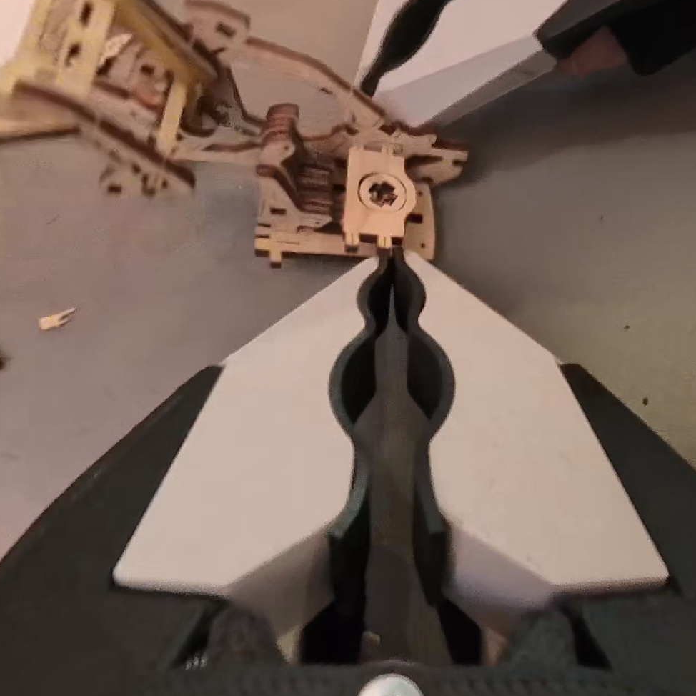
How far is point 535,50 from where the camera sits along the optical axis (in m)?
0.121

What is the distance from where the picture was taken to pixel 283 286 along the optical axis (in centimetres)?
16.4

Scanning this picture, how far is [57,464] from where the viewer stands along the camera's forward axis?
0.155 metres

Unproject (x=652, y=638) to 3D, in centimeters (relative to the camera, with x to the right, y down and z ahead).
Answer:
(3.1, 2.9, 5.8)

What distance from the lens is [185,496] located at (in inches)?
3.00

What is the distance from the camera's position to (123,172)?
0.554 ft

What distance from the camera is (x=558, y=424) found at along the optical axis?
8.2 cm

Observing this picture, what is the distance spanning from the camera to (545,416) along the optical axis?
8.3cm

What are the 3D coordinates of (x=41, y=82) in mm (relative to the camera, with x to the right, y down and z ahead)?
(-50, -44, 97)

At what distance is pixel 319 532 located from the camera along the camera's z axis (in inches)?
2.78

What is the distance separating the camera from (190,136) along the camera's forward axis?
0.133 meters
